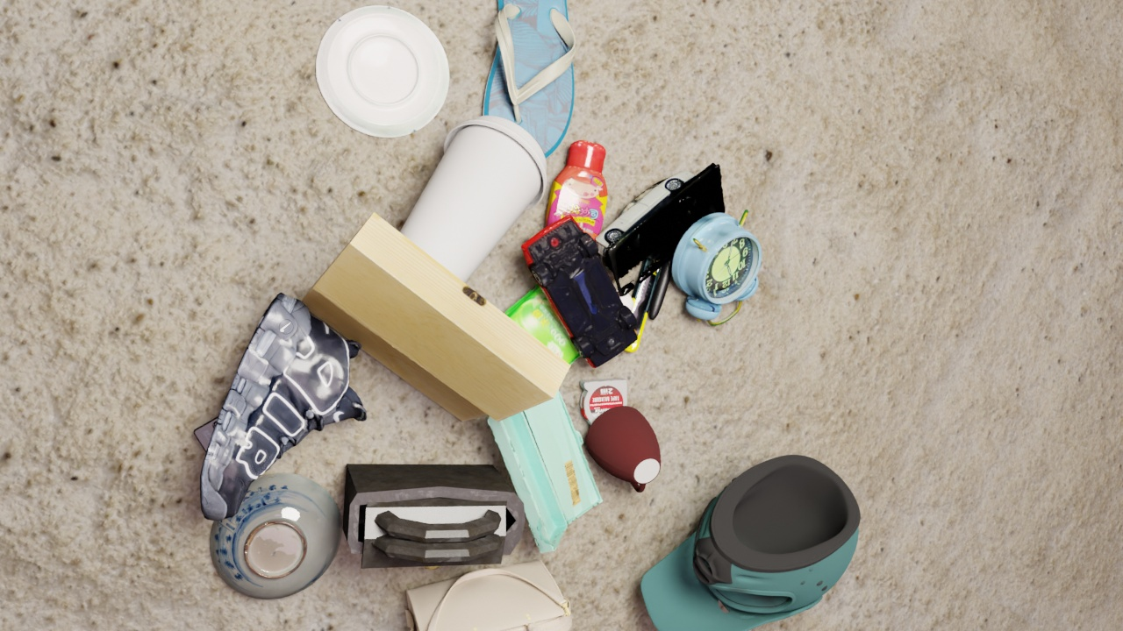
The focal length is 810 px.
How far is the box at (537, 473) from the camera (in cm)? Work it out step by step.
Edge pixels: (502, 419), (555, 550)
Actual span across the view ≈ 17.7 cm
Apparent span = √((555 − 502)² + (550 − 419)²) = 141 px
Depth = focal length × actual span ÷ apparent span = 810 × 17.7 ÷ 141 = 101.7 cm
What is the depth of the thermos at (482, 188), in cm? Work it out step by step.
Edge pixels: (524, 129), (425, 253)
Actual span across the view ≈ 17.8 cm
Apparent span = √((524 − 425)² + (253 − 129)²) = 159 px
Depth = focal length × actual span ÷ apparent span = 810 × 17.8 ÷ 159 = 90.7 cm
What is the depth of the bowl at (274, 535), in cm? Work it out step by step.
Edge pixels: (210, 535), (341, 535)
Actual span across the view ≈ 15.0 cm
Apparent span = 341 − 210 = 131 px
Depth = focal length × actual span ÷ apparent span = 810 × 15.0 ÷ 131 = 92.7 cm
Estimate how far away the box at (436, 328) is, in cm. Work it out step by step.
Edge pixels: (336, 257), (531, 408)
Actual span across the view ≈ 26.7 cm
Apparent span = √((531 − 336)² + (408 − 257)²) = 247 px
Depth = focal length × actual span ÷ apparent span = 810 × 26.7 ÷ 247 = 87.6 cm
